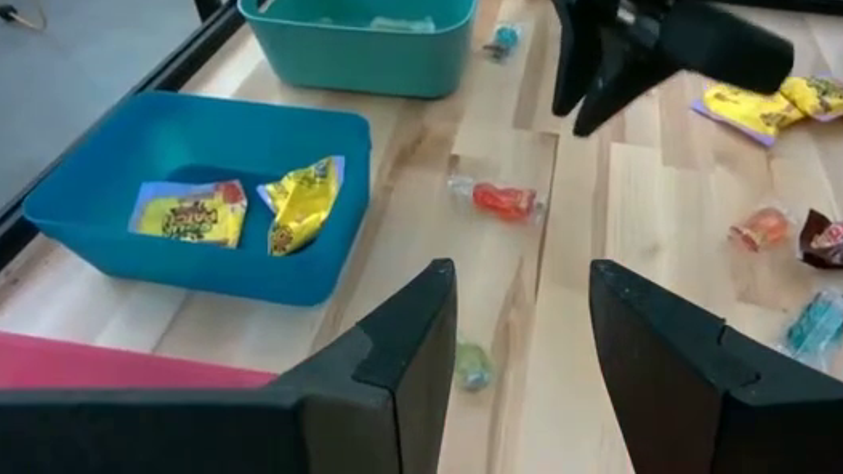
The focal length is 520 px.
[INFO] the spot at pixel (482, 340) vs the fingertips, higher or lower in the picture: lower
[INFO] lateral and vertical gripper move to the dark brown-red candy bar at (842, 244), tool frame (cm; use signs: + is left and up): [-23.6, -9.8]
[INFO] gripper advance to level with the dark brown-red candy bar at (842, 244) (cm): 22.0
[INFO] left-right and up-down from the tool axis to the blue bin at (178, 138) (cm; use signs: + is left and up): [24.2, -4.3]
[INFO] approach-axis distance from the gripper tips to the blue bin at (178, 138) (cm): 29.1
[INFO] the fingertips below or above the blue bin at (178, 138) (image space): below
